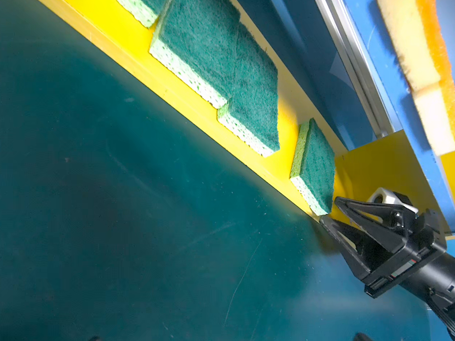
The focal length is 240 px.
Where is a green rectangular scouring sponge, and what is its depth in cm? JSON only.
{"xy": [248, 114], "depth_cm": 22.2}
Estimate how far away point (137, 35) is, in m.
0.18
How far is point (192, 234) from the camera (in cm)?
18.6
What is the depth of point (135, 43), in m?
0.18
